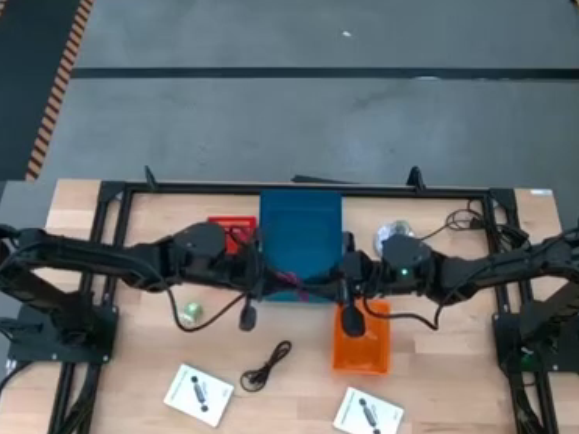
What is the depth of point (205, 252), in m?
0.748
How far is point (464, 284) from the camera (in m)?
0.803
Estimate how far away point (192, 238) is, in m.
0.755
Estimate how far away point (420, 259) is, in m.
0.778
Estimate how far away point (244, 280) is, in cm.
80.6
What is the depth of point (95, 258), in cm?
74.4
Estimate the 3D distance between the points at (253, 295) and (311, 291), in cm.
11.0
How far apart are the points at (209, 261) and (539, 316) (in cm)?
59.4
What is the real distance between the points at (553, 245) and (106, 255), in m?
0.656
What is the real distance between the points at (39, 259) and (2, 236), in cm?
9.3
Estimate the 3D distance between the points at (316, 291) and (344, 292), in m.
0.051
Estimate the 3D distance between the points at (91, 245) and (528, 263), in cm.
64.9
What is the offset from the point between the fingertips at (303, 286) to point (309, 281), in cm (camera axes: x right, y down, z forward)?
1.1, -0.9, -0.7
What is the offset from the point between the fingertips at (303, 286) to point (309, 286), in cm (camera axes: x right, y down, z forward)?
1.1, 0.0, -1.2
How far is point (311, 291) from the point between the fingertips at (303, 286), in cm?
1.9
